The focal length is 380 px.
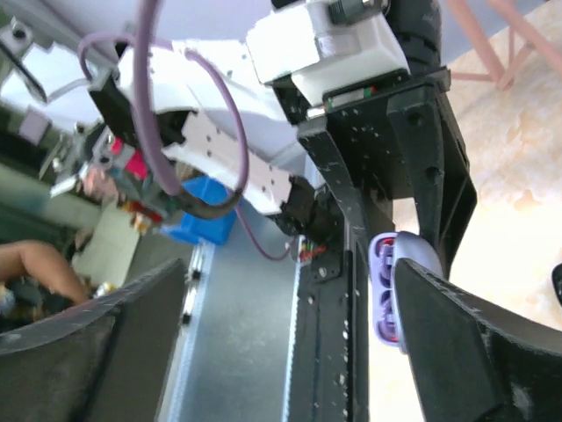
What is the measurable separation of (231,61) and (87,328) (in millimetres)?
301

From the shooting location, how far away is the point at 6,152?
468.0 centimetres

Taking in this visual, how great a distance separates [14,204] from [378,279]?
18.889ft

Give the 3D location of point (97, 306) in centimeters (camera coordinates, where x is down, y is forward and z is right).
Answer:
(2.3, 9.5, -4.5)

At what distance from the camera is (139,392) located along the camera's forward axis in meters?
0.104

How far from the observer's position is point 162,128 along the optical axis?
45.3cm

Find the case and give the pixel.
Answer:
[389, 281]

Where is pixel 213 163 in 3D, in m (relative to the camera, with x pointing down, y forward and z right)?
(-0.064, 0.513, -0.089)

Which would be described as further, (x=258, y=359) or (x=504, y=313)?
(x=258, y=359)

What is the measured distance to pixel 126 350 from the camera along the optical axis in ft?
0.317

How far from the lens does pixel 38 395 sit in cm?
6.5

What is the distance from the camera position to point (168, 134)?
0.461 metres

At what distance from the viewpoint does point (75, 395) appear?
7.5cm

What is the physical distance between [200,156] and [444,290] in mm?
433

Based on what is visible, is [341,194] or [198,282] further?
[198,282]

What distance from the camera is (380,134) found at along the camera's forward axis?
21.3 centimetres

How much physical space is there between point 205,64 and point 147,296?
0.926ft

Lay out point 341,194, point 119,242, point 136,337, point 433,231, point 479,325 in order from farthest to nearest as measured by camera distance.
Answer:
point 119,242, point 341,194, point 433,231, point 136,337, point 479,325
